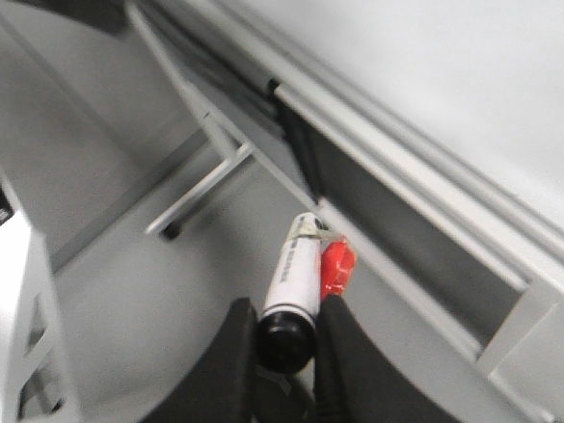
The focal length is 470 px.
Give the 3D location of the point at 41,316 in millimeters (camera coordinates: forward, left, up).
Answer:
(493, 246, -108)

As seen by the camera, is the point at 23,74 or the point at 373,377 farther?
the point at 23,74

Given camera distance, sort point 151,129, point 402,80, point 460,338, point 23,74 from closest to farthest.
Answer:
point 402,80 < point 460,338 < point 23,74 < point 151,129

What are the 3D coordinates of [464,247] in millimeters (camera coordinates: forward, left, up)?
(390, -151, -29)

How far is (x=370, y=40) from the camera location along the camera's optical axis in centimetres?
26.5

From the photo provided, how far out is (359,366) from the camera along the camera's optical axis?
0.081m

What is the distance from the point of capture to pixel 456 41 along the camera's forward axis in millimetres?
207

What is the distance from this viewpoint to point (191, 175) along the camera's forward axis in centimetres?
142.4

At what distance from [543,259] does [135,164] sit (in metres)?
1.165

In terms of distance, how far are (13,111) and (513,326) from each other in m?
0.975

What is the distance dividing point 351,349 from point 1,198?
49.2 centimetres

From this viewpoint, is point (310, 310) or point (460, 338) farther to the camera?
point (460, 338)

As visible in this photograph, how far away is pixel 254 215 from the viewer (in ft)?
4.312

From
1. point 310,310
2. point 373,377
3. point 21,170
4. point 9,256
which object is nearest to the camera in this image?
point 373,377

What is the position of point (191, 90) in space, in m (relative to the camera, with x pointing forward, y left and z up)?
(1.009, 0.193, 0.259)

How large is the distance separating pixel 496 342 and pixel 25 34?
0.910m

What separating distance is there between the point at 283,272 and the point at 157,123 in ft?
3.874

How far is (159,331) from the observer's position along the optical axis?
124.1 centimetres

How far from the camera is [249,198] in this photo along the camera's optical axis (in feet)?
4.395

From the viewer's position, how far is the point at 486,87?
0.695ft

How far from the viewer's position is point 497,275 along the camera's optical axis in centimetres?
35.8

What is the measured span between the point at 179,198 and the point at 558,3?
1.302 metres

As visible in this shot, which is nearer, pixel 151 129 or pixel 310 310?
pixel 310 310
